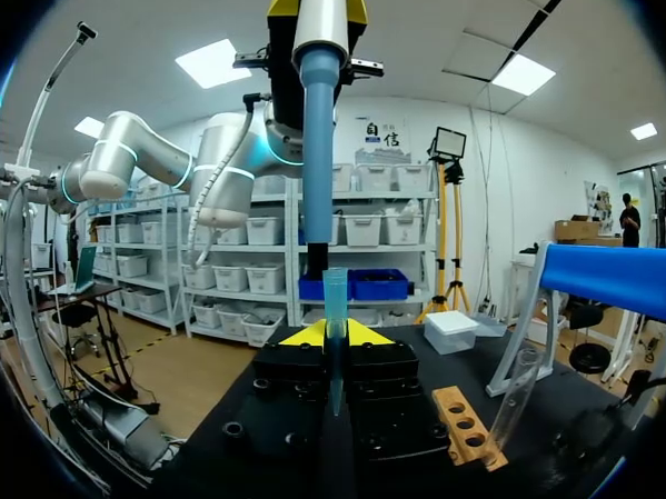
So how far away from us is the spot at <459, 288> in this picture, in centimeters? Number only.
181.1
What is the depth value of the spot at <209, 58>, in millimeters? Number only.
1325
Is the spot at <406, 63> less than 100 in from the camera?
yes
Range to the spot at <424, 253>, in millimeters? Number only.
2205
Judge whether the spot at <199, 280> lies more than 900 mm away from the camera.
yes
